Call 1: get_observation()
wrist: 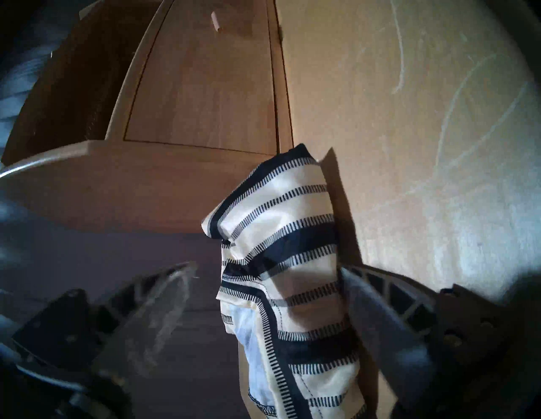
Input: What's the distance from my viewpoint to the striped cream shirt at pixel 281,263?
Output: Approx. 11.6 cm
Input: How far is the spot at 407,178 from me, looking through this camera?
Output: Approx. 8.8 cm
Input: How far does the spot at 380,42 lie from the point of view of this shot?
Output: Approx. 9.8 cm
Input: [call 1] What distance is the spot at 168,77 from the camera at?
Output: Approx. 18.3 cm
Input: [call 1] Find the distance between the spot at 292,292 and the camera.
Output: Approx. 10.9 cm
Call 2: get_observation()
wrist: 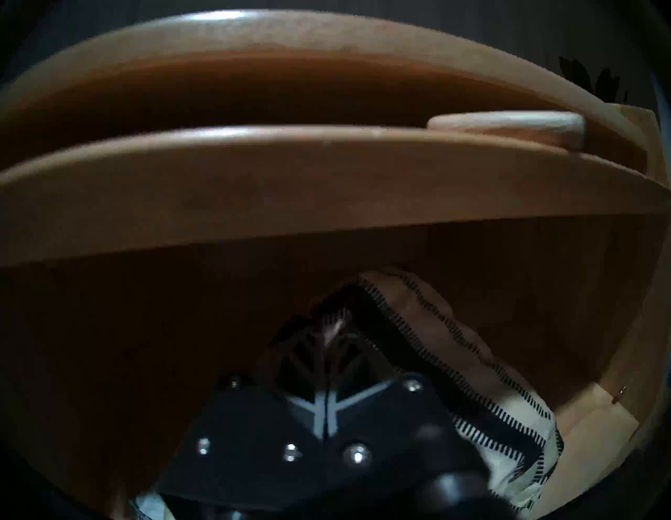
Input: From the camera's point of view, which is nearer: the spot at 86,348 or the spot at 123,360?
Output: The spot at 86,348
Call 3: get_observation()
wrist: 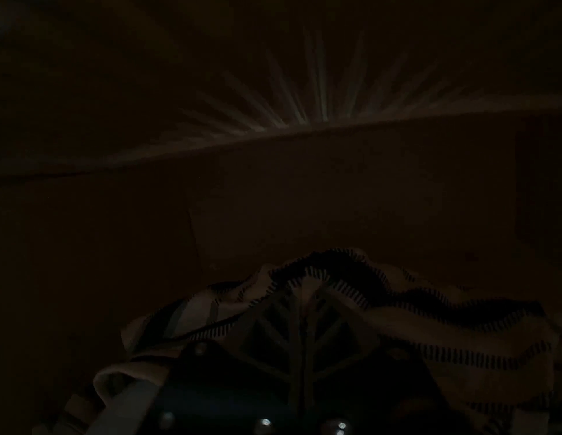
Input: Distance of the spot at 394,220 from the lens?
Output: Approx. 28.1 cm
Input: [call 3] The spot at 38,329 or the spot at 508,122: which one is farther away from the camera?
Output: The spot at 508,122
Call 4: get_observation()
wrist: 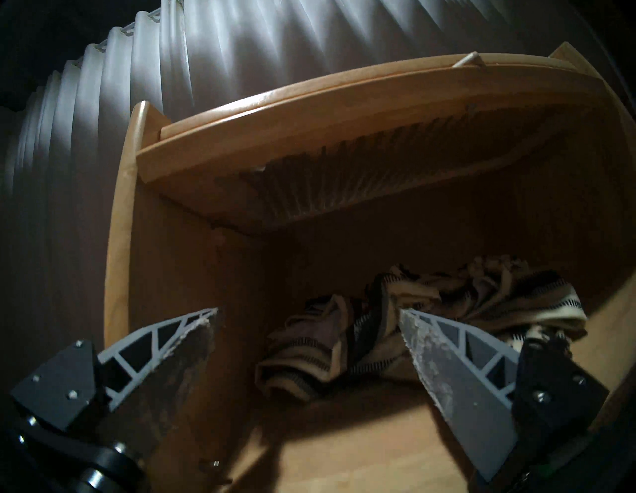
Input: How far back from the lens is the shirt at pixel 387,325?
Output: Approx. 15.5 cm
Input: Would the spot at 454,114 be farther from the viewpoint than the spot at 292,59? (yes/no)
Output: No
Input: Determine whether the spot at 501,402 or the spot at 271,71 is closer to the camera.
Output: The spot at 501,402
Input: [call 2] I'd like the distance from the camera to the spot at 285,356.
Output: Approx. 9.2 cm
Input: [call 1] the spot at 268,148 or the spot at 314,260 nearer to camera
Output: The spot at 314,260
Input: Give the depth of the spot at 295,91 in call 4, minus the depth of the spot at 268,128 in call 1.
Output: -5.7 cm
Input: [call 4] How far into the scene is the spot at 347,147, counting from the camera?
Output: Approx. 14.3 cm
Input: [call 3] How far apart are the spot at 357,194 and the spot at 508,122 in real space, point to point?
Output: Approx. 18.2 cm
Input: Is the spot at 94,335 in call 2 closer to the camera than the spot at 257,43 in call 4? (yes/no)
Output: Yes
